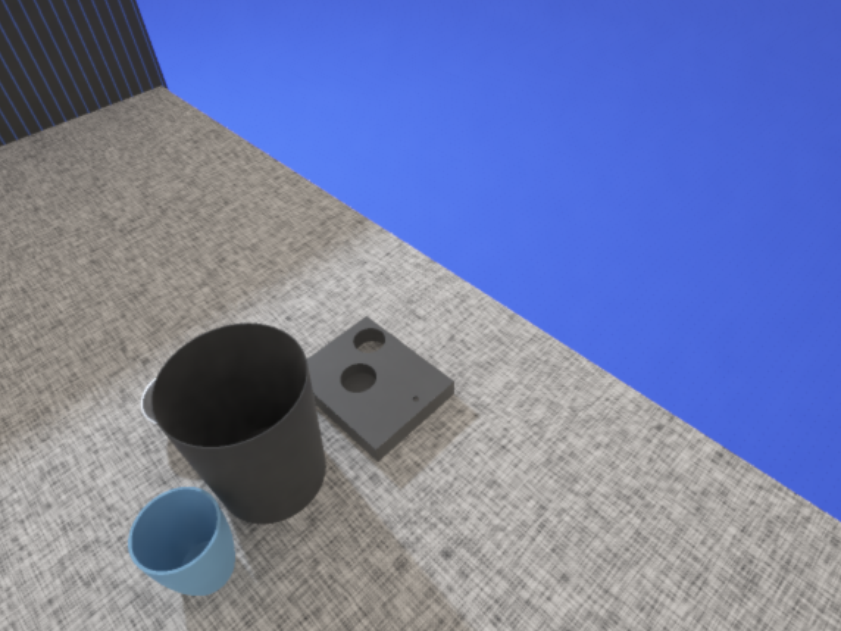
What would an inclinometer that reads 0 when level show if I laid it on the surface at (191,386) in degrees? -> 87
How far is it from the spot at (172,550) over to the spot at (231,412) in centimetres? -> 14.4
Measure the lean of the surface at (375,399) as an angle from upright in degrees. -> 90
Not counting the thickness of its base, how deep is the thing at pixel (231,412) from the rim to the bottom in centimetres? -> 16.4
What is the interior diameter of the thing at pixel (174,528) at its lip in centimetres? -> 7.2
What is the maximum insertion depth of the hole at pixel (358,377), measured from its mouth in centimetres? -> 1.9
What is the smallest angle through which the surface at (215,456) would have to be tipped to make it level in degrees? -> 87
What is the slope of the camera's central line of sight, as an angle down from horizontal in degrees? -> 47
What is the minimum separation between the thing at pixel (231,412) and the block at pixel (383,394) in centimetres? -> 2.8
